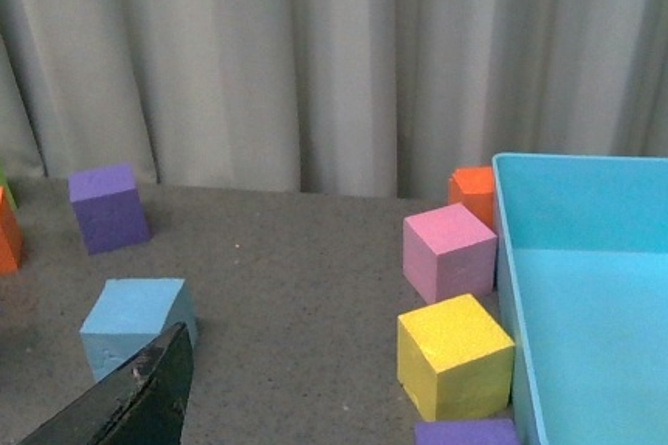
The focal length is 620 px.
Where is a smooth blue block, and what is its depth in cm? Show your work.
Pixel: (135, 309)
Edge pixels: (83, 338), (190, 297)
Apparent size = sqrt((190 - 83)^2 + (338 - 297)^2) = 115 px
Real size: about 7.9 cm
Depth = focal length * real size / apparent size = 620 * 7.9 / 115 = 42.6 cm
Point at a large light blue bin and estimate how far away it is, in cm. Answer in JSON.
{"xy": [626, 251], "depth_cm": 60.0}
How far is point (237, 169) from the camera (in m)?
0.704
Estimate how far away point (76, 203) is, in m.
0.570
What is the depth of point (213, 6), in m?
0.598
